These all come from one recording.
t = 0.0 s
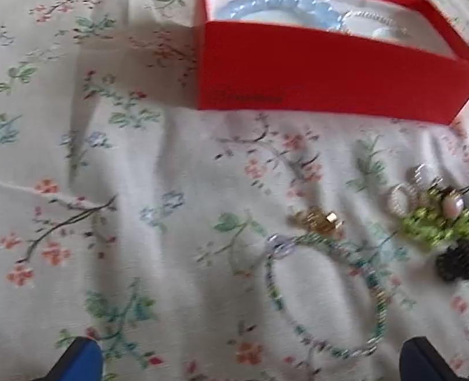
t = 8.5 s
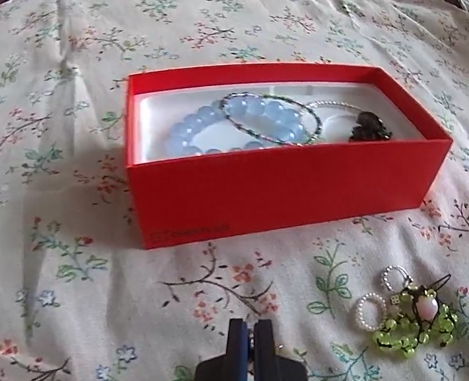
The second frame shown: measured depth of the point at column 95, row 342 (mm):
143
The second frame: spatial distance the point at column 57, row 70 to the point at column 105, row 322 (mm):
265
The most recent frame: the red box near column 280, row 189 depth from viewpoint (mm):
177
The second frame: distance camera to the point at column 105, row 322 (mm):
152
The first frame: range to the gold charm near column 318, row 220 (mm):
167
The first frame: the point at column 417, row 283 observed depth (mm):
156
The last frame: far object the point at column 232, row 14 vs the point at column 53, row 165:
point at column 232, row 14
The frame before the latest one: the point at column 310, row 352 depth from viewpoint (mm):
128
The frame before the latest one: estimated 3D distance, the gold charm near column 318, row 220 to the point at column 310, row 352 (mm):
64
